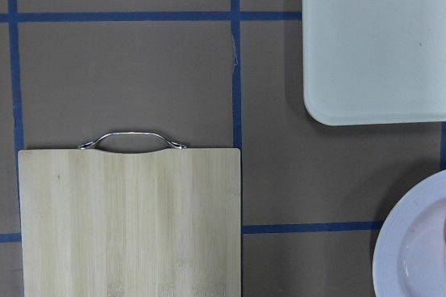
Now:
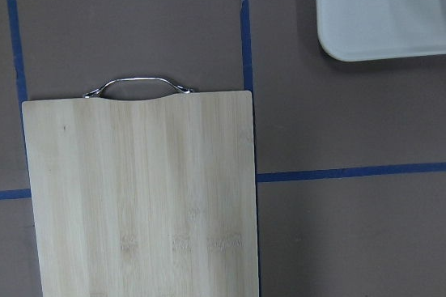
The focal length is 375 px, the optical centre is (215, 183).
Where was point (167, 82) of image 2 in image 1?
[160, 138]
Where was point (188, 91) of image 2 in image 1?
[180, 147]
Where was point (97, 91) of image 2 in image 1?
[92, 143]
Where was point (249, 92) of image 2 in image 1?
[238, 150]
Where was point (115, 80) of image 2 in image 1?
[110, 133]
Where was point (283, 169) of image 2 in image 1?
[268, 223]
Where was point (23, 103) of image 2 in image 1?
[20, 151]
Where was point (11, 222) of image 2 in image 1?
[0, 266]
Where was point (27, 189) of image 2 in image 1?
[18, 234]
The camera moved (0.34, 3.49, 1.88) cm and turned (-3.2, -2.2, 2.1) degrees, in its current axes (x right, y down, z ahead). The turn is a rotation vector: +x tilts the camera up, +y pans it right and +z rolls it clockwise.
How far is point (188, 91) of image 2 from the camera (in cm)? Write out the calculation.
In image 1: (180, 147)
Lens distortion: small
Without the rotation = (180, 147) rotated by (3.2, 2.2, -2.1) degrees = (193, 127)
Shift in y = 127 - 91 = 36 px
Pixels from centre = 127 - 183 = -56 px
Depth = (focal length * move down - pixels from centre * move ahead) / shift = (375 * 3.49 - (-56) * 1.88) / 36 = (1308.75 - (-105.28)) / 36 = 1414.03 / 36 = 39.3 cm
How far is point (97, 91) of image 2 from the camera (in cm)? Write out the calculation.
In image 1: (92, 143)
Lens distortion: small
Without the rotation = (92, 143) rotated by (3.2, 2.2, -2.1) degrees = (105, 127)
Shift in y = 127 - 91 = 36 px
Pixels from centre = 127 - 183 = -56 px
Depth = (focal length * move down - pixels from centre * move ahead) / shift = (375 * 3.49 - (-56) * 1.88) / 36 = (1308.75 - (-105.28)) / 36 = 1414.03 / 36 = 39.3 cm
